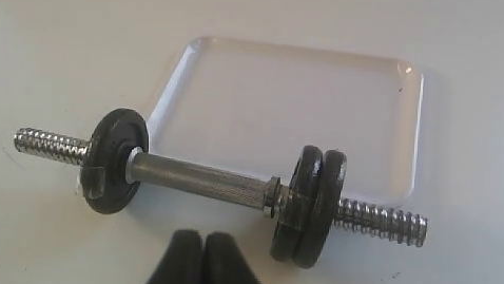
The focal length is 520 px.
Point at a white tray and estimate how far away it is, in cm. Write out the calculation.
Position in the image: (239, 107)
Opposite edges: (168, 83), (417, 138)
Apparent size = sqrt((417 - 168)^2 + (138 - 83)^2) = 255 px
Real size ≈ 25.8 cm
Distance = focal length * real size / apparent size = 520 * 25.8 / 255 = 52.6 cm
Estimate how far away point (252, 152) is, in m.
0.499
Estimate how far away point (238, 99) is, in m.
0.550
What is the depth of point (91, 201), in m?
0.422
